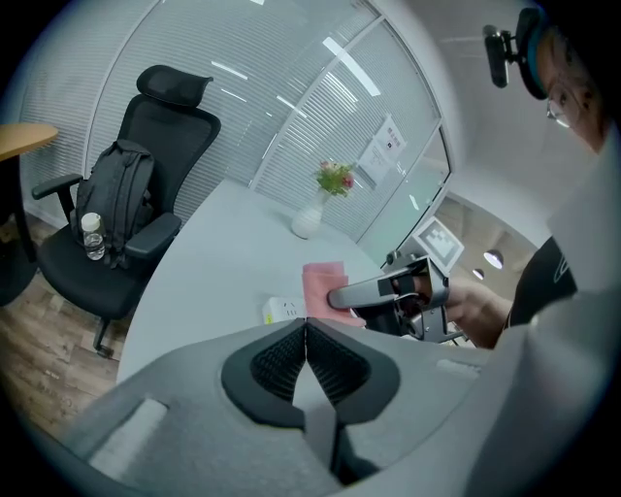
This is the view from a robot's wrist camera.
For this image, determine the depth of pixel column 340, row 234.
1163 millimetres
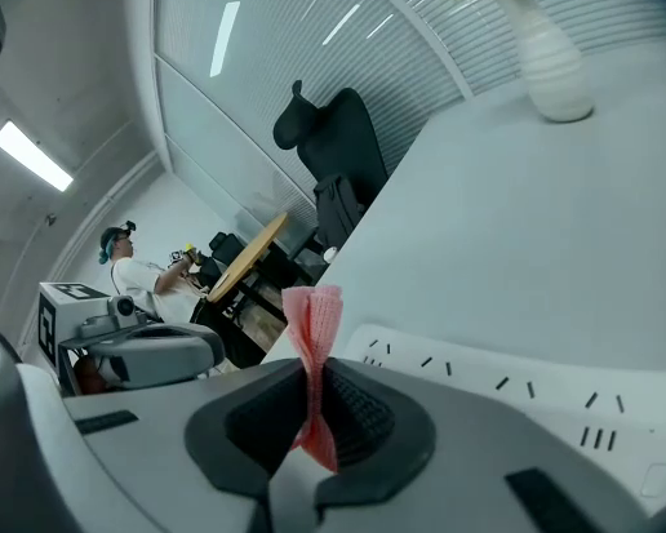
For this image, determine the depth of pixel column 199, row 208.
2892 millimetres
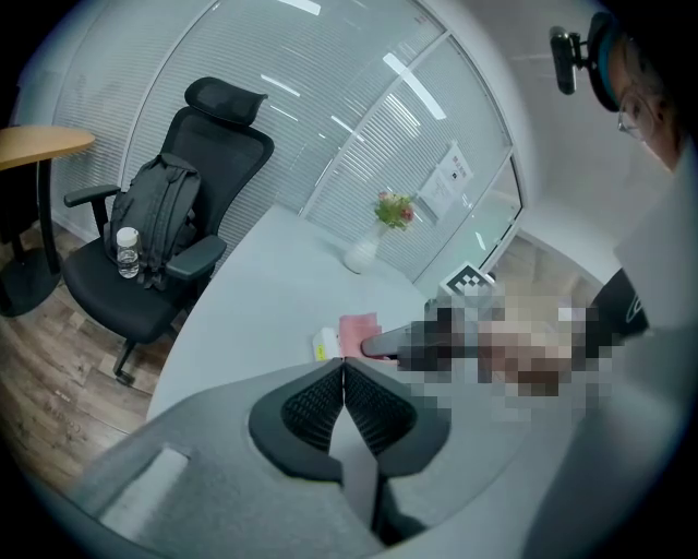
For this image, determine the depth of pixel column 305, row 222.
843 millimetres
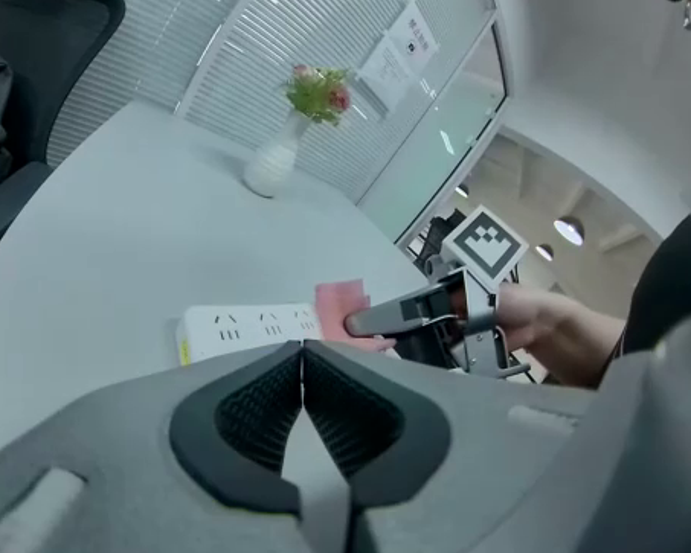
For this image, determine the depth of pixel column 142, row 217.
202 millimetres
